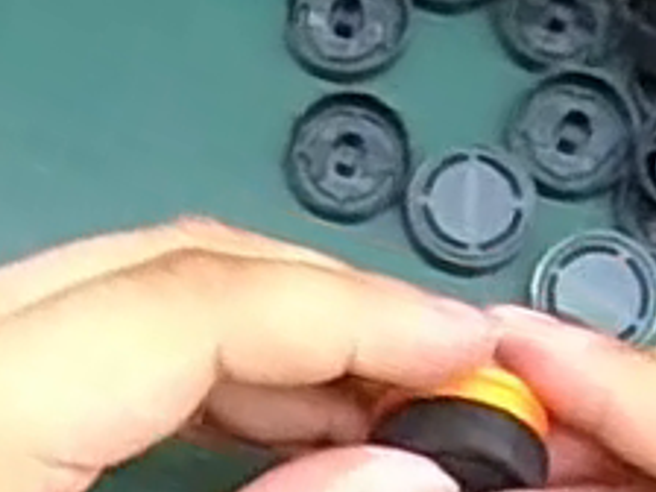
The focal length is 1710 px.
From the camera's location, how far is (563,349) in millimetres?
243

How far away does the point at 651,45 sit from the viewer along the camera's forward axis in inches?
13.37

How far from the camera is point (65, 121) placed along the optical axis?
0.358 meters

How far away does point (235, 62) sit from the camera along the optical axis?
357 mm

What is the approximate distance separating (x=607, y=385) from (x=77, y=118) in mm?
157

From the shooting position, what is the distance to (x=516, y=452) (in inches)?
9.53

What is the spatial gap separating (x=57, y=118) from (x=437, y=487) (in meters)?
0.152

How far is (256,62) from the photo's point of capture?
35.6 cm

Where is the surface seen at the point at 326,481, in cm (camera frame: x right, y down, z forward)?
(0.0, 3.2, 23.3)

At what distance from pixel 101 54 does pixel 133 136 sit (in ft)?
0.062

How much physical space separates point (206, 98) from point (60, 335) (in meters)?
0.151

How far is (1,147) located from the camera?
1.174 feet

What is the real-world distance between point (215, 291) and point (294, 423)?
46 mm

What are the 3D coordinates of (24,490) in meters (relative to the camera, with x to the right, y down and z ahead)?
(-0.038, 0.030, 0.212)

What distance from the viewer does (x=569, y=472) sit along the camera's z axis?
26.0 cm

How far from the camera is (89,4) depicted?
0.360 m

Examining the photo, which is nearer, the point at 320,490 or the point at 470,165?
the point at 320,490

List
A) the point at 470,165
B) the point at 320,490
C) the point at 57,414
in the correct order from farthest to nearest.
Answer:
the point at 470,165 > the point at 320,490 > the point at 57,414

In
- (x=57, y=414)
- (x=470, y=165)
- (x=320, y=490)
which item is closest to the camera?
(x=57, y=414)

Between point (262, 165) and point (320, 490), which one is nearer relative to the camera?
point (320, 490)

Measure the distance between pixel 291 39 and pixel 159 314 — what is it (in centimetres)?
14.9

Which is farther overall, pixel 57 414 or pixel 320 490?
pixel 320 490

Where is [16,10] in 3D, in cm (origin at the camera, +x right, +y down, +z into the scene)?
(-6.5, -4.9, 35.9)
